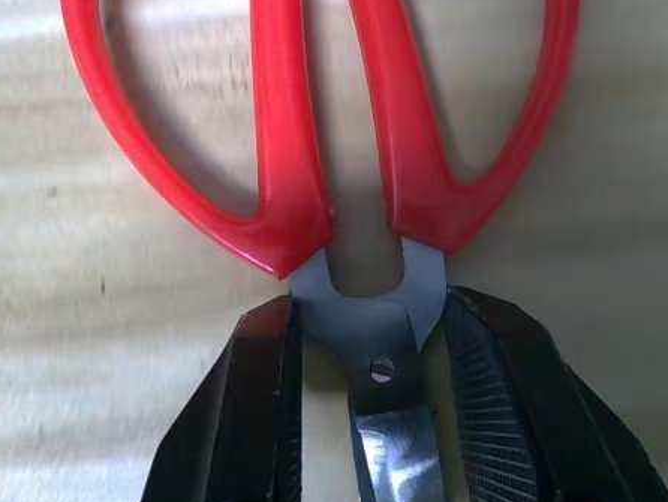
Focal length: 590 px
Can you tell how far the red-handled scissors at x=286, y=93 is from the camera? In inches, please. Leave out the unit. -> 4.0
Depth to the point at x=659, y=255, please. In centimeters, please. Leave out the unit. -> 10.3
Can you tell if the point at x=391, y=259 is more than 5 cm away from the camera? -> Yes
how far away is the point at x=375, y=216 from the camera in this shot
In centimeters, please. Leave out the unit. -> 10.4
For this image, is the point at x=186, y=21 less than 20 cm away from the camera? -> Yes
